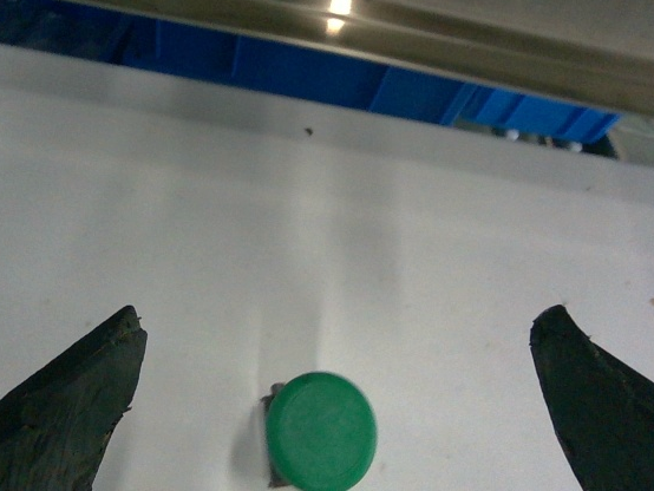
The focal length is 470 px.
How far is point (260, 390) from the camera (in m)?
0.229
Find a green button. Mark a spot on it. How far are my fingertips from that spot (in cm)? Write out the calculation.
Where the fingertips would meet: pixel (338, 324), depth ≈ 10.1 cm
Green button: pixel (320, 430), depth ≈ 15.4 cm
Forward = object depth − fingertip depth = 15.4 − 10.1 = 5.3 cm
Right of the fingertips ≈ -0.1 cm
Down from the fingertips ≈ 4.7 cm
Straight-line distance = √(forward² + right² + down²) = √(5.3² + (-0.1)² + 4.7²) = 7.1 cm
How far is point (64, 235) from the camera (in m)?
0.249
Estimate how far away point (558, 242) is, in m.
0.304
